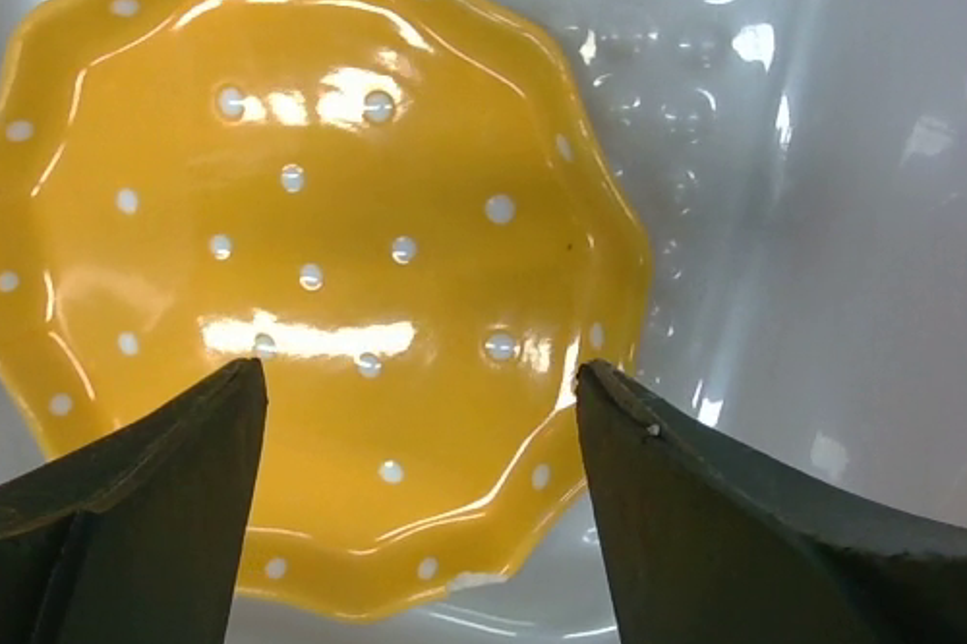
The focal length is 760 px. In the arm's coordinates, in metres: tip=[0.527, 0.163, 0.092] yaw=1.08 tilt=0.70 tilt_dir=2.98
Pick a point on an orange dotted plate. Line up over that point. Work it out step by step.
Orange dotted plate: at (267, 142)
Going straight down, the gripper lands at: (474, 304)
Gap right in the image: about -0.056 m
Gap up in the image: about 0.041 m
Image right, in the arm's axes = (cos(yaw), sin(yaw)) = (cos(1.08), sin(1.08)) = (0.471, 0.882)
Image up, in the arm's axes = (-sin(yaw), cos(yaw)) = (-0.882, 0.471)
Move = gap right * image right + gap up * image up = -0.056 * (0.471, 0.882) + 0.041 * (-0.882, 0.471) = (-0.063, -0.030) m
New position = tip + move = (0.527, 0.163) + (-0.063, -0.030) = (0.464, 0.133) m
Length of the move = sqrt((-0.063)^2 + (-0.030)^2) = 0.070 m
Lined up already (within 0.02 m)? 0.070 >= 0.02, so no
